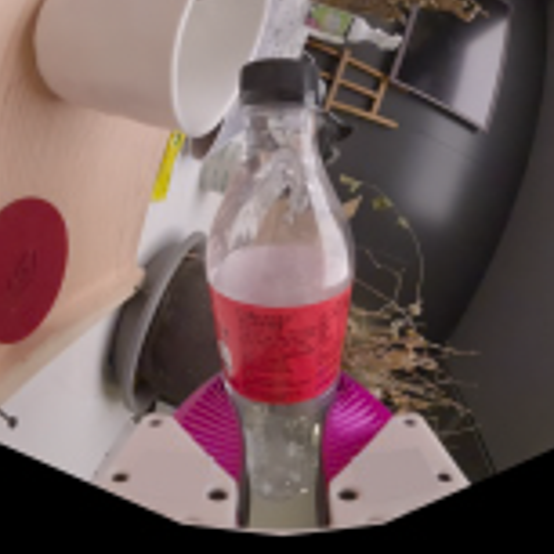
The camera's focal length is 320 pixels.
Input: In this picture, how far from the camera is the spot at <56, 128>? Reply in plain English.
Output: In this image, the depth of the spot at <56, 128> is roughly 4.9 in.
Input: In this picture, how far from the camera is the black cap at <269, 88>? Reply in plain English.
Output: In this image, the depth of the black cap at <269, 88> is roughly 3.1 in.
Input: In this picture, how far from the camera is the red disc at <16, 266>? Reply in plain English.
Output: In this image, the depth of the red disc at <16, 266> is roughly 5.1 in.
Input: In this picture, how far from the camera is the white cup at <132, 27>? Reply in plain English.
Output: In this image, the depth of the white cup at <132, 27> is roughly 2.4 in.
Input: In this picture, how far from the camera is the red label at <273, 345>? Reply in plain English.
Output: In this image, the depth of the red label at <273, 345> is roughly 3.8 in.
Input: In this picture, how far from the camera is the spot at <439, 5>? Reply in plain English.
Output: In this image, the depth of the spot at <439, 5> is roughly 16.3 in.
